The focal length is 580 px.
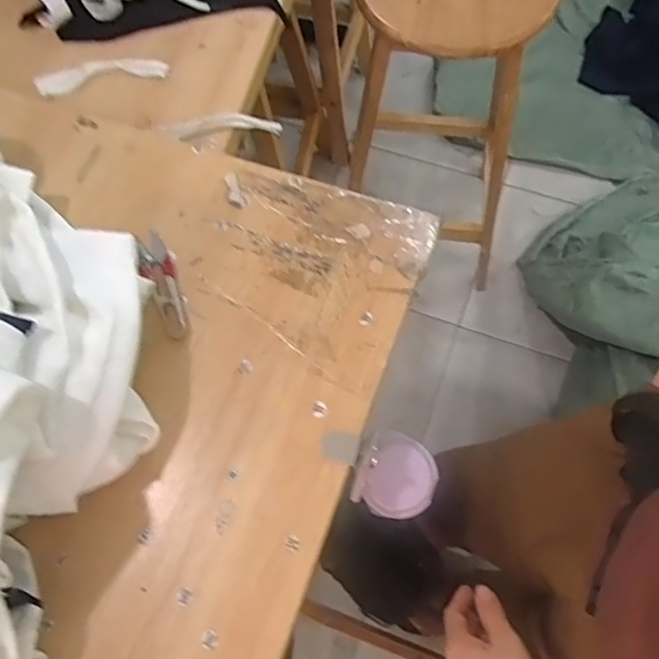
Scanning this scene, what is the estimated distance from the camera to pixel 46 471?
0.353 m

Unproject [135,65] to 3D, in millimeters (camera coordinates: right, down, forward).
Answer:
(-203, -276, 607)

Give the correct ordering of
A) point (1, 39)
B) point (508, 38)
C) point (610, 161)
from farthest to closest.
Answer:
point (610, 161), point (508, 38), point (1, 39)

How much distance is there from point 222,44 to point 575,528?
579mm

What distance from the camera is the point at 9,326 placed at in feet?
1.163

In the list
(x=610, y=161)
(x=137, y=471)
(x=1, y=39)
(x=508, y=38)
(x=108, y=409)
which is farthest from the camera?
(x=610, y=161)

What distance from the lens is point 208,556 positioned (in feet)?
1.296

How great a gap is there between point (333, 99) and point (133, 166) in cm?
84.8

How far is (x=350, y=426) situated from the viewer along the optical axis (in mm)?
425

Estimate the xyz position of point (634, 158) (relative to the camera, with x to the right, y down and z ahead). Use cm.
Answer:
(73.0, -41.1, 139.3)

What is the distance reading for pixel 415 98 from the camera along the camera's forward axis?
1492mm

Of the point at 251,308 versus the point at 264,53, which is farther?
the point at 264,53

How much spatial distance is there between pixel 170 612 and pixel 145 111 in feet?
1.530

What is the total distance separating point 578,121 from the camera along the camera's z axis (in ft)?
4.784

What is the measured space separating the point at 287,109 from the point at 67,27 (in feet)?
2.228

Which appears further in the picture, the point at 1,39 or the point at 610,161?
the point at 610,161

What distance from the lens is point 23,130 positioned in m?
0.529

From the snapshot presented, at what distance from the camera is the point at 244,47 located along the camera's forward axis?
2.070 ft

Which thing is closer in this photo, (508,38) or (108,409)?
(108,409)

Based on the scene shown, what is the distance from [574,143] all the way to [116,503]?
138.8cm

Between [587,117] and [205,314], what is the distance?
4.436 ft

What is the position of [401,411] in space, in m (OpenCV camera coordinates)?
(0.158, 0.179, 1.272)

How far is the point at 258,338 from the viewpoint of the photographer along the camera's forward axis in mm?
450
